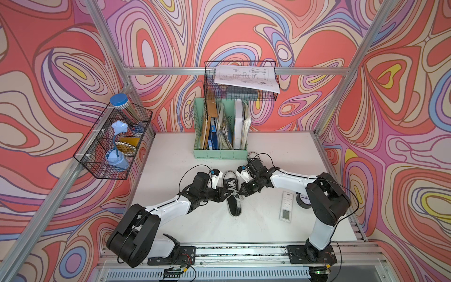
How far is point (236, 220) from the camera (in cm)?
84.8
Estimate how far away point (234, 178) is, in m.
0.95
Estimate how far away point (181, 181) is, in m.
0.74
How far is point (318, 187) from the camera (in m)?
0.54
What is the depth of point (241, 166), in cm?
88.0
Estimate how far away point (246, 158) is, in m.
1.06
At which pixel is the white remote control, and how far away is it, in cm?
(285, 210), 85.9 cm
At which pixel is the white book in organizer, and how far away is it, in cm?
(237, 145), 109.8 cm
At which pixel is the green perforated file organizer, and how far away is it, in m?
(198, 153), 1.040 m
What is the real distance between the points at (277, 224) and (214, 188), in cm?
36.0
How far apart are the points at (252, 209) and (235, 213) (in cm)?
10.4
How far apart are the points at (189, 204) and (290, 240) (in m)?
0.51
